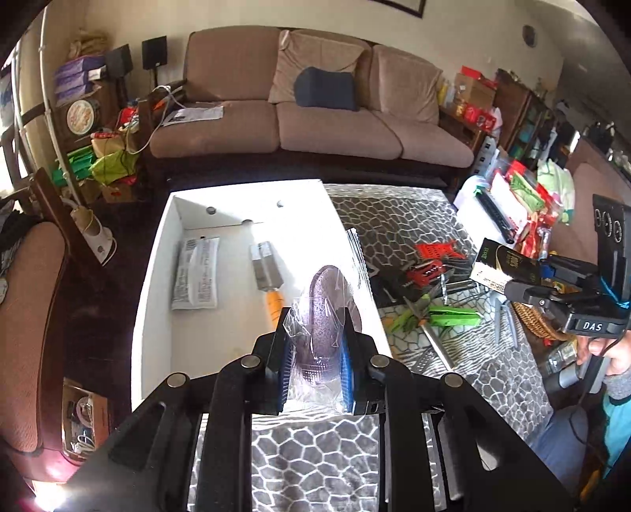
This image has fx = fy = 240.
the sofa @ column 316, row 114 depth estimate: 1089 mm.
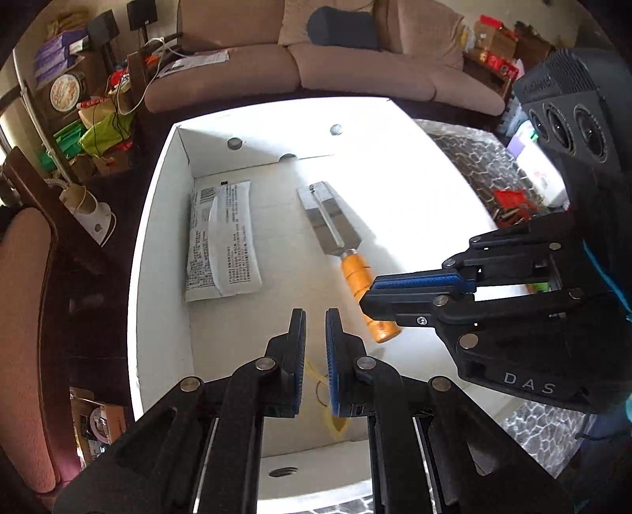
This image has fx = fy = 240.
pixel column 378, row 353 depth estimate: 224 mm.
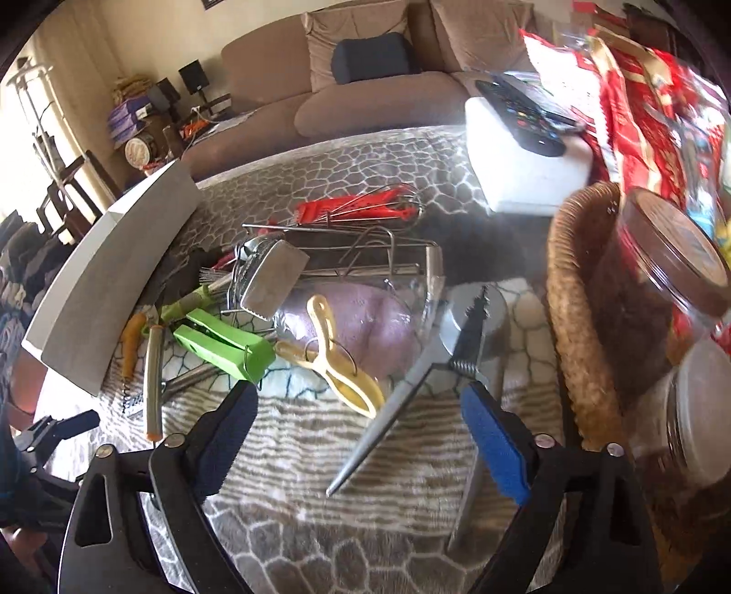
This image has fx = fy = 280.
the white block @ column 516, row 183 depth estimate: 222 mm.
